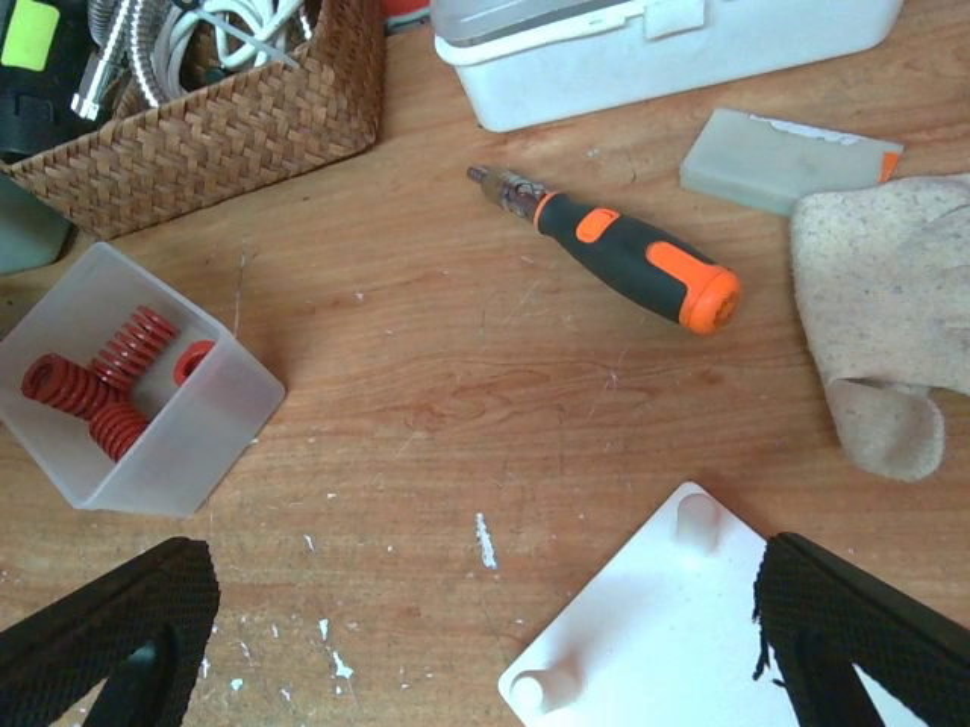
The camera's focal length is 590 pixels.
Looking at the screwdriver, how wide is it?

32 millimeters

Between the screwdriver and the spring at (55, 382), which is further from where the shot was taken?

the spring

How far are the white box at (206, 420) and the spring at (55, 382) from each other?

110 millimeters

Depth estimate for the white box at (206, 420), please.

310 millimeters

